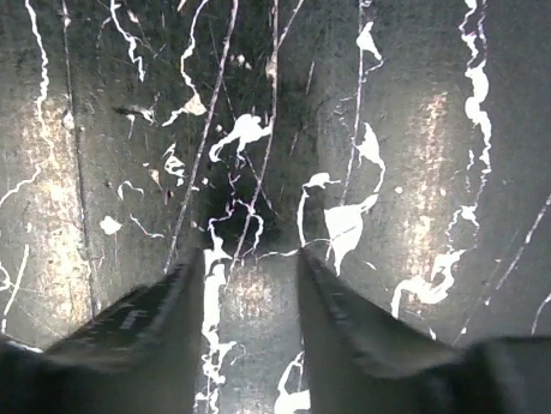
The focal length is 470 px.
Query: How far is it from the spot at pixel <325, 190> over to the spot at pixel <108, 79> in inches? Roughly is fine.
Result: About 3in
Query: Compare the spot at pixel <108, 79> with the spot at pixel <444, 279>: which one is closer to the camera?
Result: The spot at pixel <108, 79>
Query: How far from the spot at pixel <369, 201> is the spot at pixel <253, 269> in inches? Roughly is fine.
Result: About 2in
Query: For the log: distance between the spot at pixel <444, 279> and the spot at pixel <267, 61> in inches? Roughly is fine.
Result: About 4in
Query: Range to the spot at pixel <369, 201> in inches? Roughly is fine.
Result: About 6in
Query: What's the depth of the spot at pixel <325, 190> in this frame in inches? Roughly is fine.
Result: About 6in
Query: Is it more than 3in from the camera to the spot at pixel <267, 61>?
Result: Yes
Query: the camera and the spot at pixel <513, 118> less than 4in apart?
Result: No
